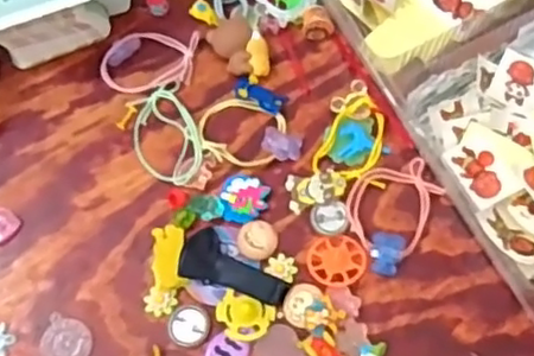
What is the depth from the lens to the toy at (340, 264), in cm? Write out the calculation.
Opposite edges: (305, 261), (368, 261)
Physical size parallel to the image plane ≈ 3.7 cm
Apparent size = 368 - 305 = 63 px
Focal length ≈ 740 px
Depth = focal length · physical size / apparent size = 740 · 3.7 / 63 = 43.5 cm
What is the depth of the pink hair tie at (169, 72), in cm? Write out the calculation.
Opposite edges: (100, 65), (193, 64)
Physical size parallel to the image plane ≈ 6.1 cm
Apparent size = √((193 - 100)² + (65 - 64)²) = 93 px
Depth = focal length · physical size / apparent size = 740 · 6.1 / 93 = 48.5 cm
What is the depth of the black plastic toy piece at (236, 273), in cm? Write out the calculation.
Opposite edges: (181, 251), (290, 286)
Physical size parallel to the image plane ≈ 6.6 cm
Apparent size = √((290 - 181)² + (286 - 251)²) = 114 px
Depth = focal length · physical size / apparent size = 740 · 6.6 / 114 = 42.8 cm
